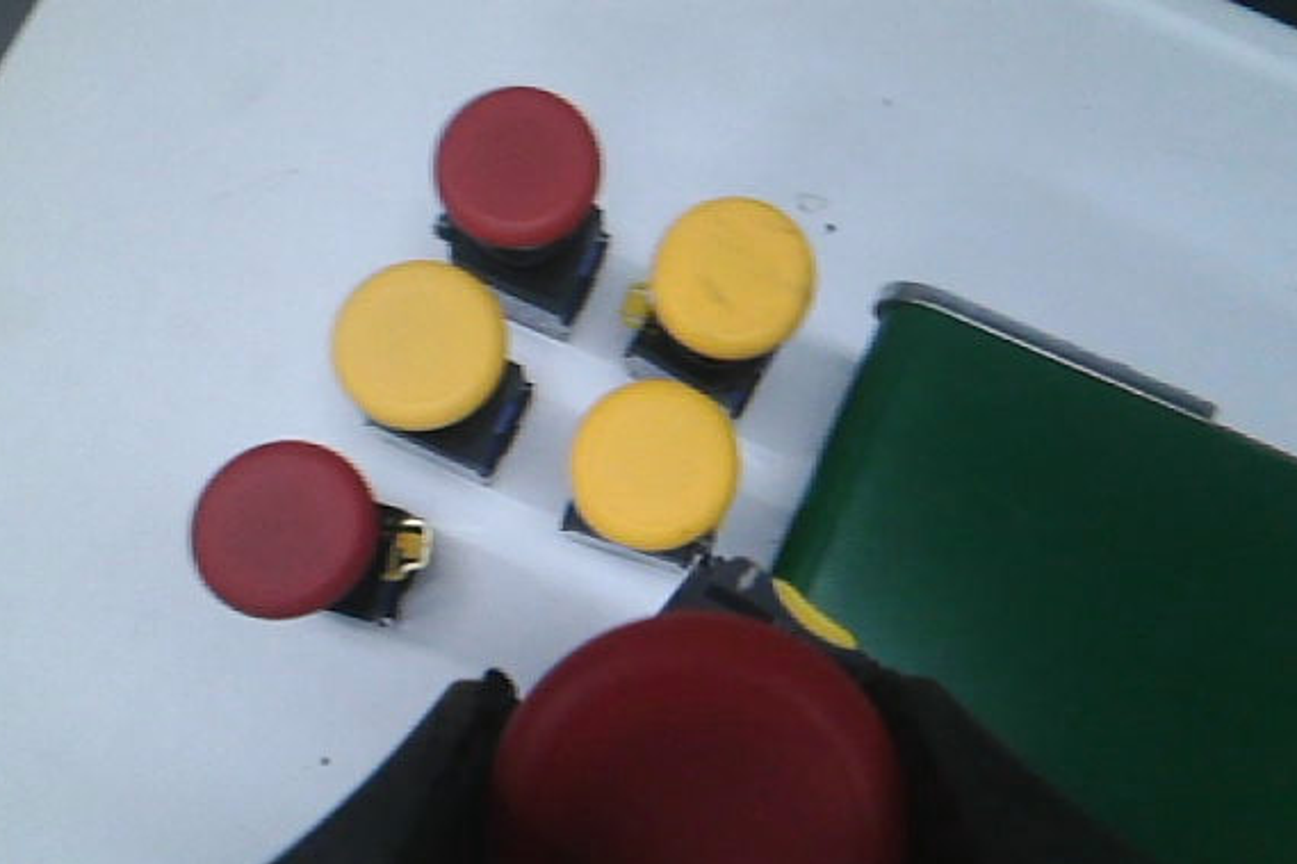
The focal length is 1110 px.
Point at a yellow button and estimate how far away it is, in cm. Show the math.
Position in the image: (420, 340)
Opposite edges: (333, 345), (504, 345)
Span in pixels = 504 - 333 = 171 px
Physical span ~ 3.7 cm
Distance from the camera = focal length * physical span / span in pixels = 1110 * 3.7 / 171 = 24.0 cm
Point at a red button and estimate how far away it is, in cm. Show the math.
Position in the image: (516, 160)
Opposite edges: (436, 167), (598, 167)
Span in pixels = 598 - 436 = 162 px
Physical span ~ 3.6 cm
Distance from the camera = focal length * physical span / span in pixels = 1110 * 3.6 / 162 = 24.7 cm
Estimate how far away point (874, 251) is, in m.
0.336
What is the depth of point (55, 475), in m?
0.308
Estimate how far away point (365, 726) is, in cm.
30.3
